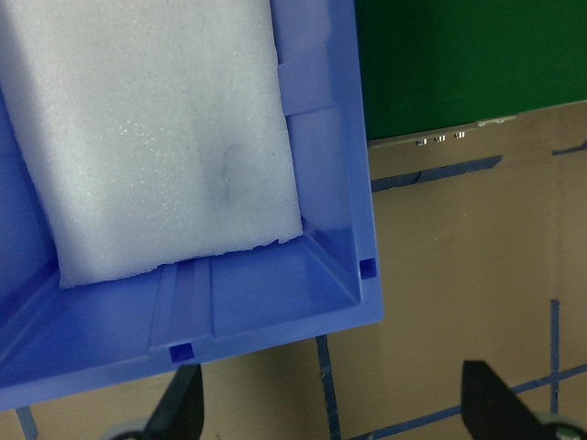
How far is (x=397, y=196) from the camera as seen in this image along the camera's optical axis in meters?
0.36

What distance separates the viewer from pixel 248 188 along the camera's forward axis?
0.977 feet

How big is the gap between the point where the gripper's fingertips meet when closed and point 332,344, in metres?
0.22

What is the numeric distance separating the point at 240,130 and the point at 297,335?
5.82 inches

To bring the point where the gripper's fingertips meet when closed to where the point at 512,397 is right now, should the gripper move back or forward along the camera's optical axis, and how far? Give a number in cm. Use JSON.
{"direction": "back", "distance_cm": 4.0}

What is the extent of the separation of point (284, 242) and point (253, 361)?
0.385 ft

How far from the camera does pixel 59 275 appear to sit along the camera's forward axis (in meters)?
0.28

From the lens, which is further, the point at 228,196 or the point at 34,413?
the point at 34,413

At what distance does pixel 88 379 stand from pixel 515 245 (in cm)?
36.4

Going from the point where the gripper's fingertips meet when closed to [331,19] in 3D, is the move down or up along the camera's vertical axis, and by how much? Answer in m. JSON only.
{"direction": "up", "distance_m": 0.145}

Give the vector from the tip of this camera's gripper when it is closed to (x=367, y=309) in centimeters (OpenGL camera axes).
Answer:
(2.3, 1.3, -5.4)

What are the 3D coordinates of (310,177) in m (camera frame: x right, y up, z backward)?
(0.009, 0.028, -0.267)

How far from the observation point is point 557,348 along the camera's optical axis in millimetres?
435

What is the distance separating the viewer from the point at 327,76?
0.19 m

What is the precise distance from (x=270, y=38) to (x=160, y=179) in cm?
11.8

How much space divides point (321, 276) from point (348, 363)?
16.2 cm

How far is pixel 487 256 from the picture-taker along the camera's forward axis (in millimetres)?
392

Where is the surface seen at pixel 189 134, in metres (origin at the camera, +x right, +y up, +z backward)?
(-0.071, 0.058, -0.282)

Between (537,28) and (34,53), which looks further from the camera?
(537,28)

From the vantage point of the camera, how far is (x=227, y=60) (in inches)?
10.95

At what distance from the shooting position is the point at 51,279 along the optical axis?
0.28m

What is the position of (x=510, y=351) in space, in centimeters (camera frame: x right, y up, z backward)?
(21.3, -12.9, -42.2)

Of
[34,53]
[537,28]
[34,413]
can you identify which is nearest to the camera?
[34,53]

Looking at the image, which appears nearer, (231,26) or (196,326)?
(196,326)

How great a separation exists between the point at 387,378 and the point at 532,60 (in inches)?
11.28

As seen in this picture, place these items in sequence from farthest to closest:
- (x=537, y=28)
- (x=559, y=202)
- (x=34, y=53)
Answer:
(x=559, y=202) > (x=537, y=28) > (x=34, y=53)

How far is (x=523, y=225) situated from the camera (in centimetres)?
39.4
